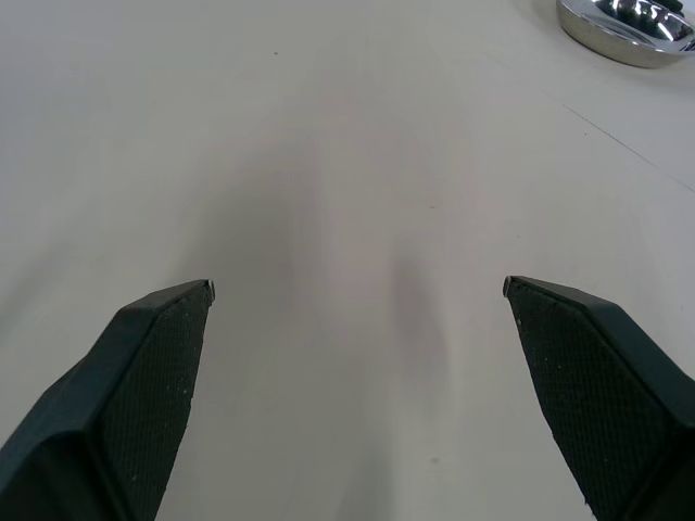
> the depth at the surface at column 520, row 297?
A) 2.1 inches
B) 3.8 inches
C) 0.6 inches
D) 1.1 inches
B) 3.8 inches
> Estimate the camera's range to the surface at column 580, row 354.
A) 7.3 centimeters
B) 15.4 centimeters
A) 7.3 centimeters
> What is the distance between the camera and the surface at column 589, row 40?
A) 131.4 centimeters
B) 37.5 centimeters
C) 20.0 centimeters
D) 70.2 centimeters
B) 37.5 centimeters
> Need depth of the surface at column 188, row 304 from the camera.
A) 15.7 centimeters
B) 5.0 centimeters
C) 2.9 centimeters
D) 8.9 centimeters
D) 8.9 centimeters
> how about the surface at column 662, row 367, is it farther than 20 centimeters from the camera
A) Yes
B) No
B) No
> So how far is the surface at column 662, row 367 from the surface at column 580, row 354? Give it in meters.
0.012 meters
